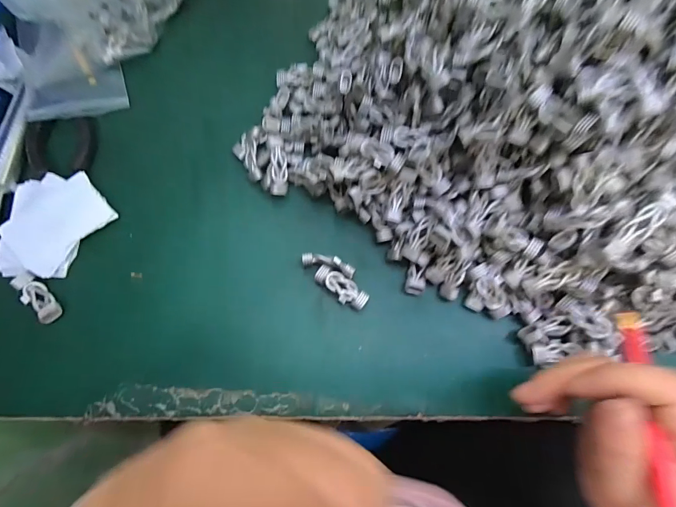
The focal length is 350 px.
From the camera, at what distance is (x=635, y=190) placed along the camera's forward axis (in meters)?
0.237

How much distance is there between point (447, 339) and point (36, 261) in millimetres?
332

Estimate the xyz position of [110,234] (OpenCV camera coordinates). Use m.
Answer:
(-0.191, -0.015, 0.289)

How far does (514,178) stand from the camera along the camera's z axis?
0.257 metres

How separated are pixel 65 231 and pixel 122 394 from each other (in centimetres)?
14.0

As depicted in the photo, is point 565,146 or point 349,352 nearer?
point 565,146

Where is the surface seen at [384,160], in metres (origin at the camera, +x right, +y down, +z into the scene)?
(0.035, -0.070, 0.268)

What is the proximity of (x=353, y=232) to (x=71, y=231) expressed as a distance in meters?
0.233

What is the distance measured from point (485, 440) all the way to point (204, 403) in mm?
360

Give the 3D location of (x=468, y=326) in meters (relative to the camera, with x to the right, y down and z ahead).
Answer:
(0.104, 0.059, 0.279)

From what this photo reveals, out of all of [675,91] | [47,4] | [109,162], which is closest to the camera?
[675,91]

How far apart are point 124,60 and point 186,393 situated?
1.023 feet

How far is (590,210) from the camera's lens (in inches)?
9.21

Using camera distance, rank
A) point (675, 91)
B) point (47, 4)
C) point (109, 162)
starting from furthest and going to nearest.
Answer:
point (109, 162), point (47, 4), point (675, 91)

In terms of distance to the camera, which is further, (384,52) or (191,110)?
(191,110)

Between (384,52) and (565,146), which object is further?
(384,52)

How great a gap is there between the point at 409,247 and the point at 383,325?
0.213 feet

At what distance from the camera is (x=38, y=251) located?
27.5 centimetres

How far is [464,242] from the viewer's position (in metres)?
0.259

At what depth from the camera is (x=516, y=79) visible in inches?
9.72

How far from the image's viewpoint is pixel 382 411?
26.0 cm

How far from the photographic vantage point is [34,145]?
30.0 cm

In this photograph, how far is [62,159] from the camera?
298mm
